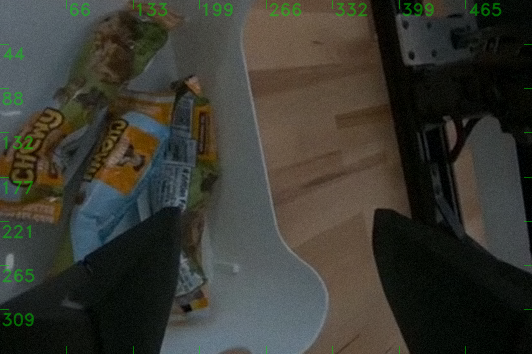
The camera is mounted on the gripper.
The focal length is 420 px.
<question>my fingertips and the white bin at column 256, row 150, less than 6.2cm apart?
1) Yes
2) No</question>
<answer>2)</answer>
